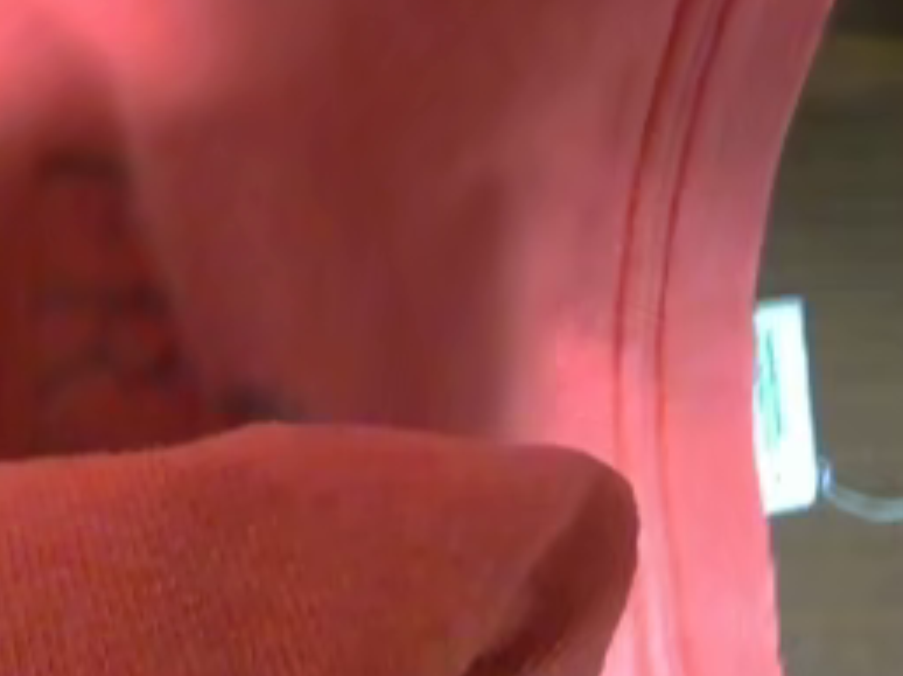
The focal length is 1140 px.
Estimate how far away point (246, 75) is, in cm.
16.6
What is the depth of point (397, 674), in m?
0.082
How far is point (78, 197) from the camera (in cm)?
16.9
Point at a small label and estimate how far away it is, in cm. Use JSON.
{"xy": [789, 460], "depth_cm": 18.1}
